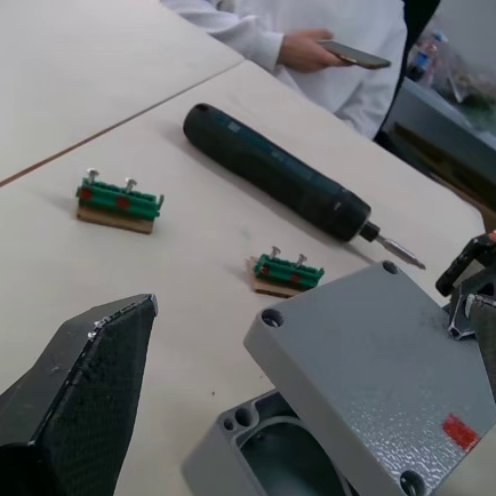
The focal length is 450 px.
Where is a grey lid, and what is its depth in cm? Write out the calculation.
Pixel: (357, 351)
Opposite edges: (315, 289), (455, 466)
Span in pixels = √((455 − 315)² + (466 − 289)²) = 226 px
True span ≈ 6.9 cm
Distance from the camera = focal length × true span ÷ span in pixels = 450 × 6.9 ÷ 226 = 13.7 cm
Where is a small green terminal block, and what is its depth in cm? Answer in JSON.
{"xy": [278, 271], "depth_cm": 28.6}
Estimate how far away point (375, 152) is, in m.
0.598
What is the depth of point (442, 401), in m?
0.146
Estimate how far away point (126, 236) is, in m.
0.259
